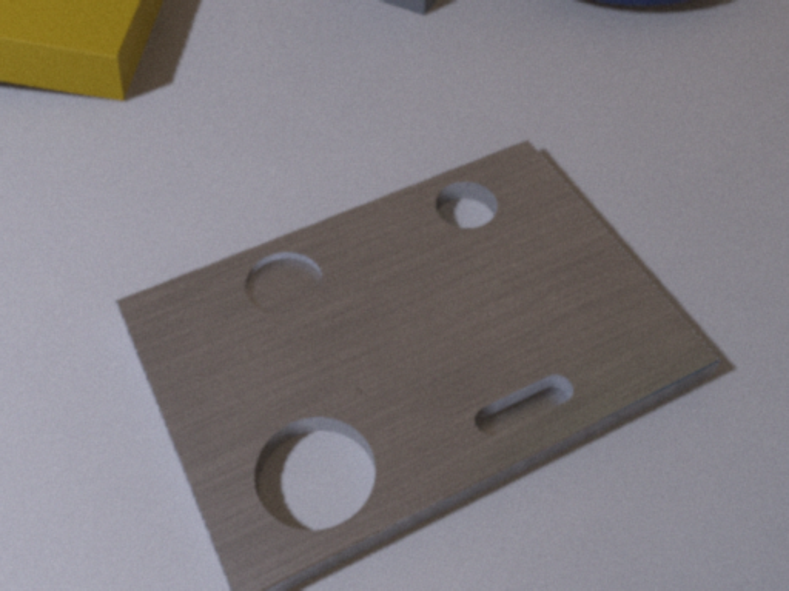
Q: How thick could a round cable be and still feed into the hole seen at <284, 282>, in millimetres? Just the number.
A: 26
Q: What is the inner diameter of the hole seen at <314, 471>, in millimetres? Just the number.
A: 35
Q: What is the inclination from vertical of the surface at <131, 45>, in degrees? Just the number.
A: 8
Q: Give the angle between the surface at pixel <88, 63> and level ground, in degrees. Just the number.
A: 90
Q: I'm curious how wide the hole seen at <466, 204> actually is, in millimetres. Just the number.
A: 22
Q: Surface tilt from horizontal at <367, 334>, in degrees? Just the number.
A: 0
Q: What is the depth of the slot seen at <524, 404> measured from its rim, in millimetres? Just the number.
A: 8
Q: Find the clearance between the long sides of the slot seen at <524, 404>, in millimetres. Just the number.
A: 10
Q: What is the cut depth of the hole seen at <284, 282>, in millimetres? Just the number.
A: 3
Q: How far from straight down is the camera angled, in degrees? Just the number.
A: 36
